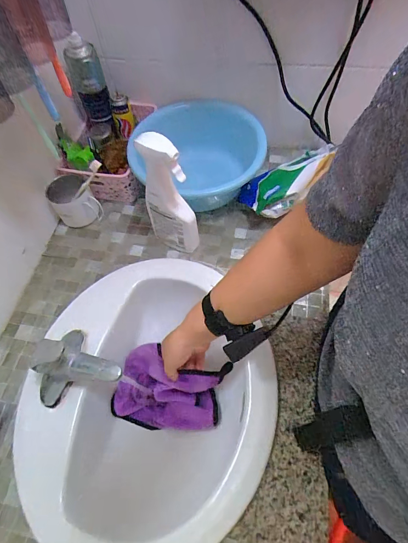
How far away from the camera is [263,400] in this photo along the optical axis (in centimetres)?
50.8

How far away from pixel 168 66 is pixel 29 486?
87.0 centimetres

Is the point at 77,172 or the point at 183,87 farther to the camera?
the point at 183,87

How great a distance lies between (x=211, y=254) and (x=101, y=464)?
1.367ft

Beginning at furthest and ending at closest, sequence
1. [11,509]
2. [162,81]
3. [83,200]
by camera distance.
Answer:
[162,81] → [83,200] → [11,509]

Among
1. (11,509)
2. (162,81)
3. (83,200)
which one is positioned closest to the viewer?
(11,509)

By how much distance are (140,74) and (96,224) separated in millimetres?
388

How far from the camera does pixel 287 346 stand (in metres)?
0.552

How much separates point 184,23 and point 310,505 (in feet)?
2.585

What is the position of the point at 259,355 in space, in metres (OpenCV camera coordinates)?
(0.094, 0.142, 0.532)

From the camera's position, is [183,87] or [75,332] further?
[183,87]

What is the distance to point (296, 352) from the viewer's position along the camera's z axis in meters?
0.545

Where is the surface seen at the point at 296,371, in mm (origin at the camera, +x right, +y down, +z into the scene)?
(156, 168, 529)

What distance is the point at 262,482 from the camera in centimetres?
45.7

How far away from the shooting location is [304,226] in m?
0.329

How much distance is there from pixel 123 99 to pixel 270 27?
0.328 metres

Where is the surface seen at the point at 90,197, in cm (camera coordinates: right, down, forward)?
(-23.0, -15.1, 64.1)

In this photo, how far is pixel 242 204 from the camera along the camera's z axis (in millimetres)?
685

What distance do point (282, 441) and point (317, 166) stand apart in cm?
49.0

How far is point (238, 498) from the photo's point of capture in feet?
1.447

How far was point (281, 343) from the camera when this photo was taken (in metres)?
0.555

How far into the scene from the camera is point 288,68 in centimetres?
62.5
